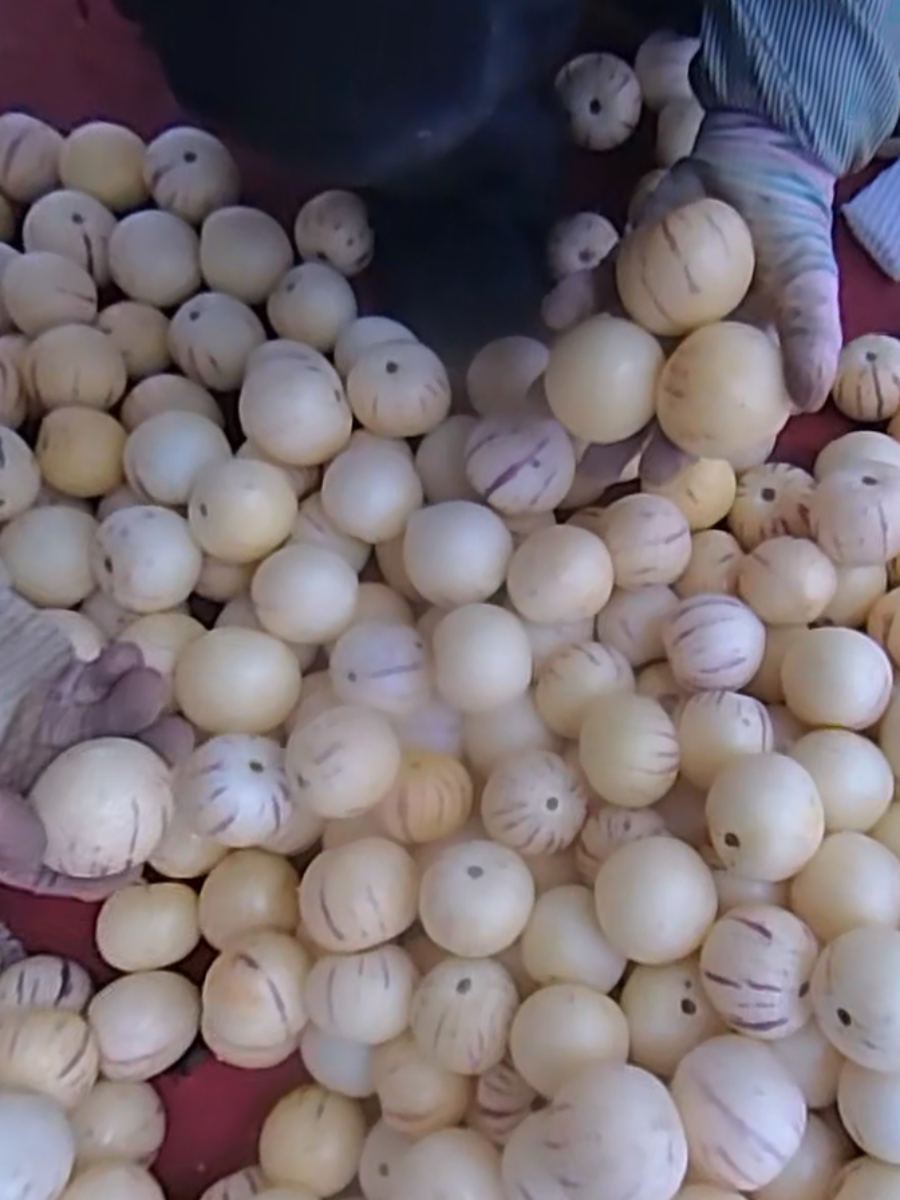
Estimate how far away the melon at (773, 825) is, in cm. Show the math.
Opposite edges: (765, 752), (765, 882)
Actual size ≈ 5.6 cm
Size in the image = 882 − 752 = 130 px
Focal length ≈ 960 px
Distance = focal length × actual size ÷ size in the image = 960 × 5.6 ÷ 130 = 41.4 cm
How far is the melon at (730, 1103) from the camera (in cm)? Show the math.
Opposite edges: (740, 1036), (741, 1191)
Actual size ≈ 6.1 cm
Size in the image = √((741 − 740)² + (1191 − 1036)²) = 155 px
Distance = focal length × actual size ÷ size in the image = 960 × 6.1 ÷ 155 = 37.8 cm
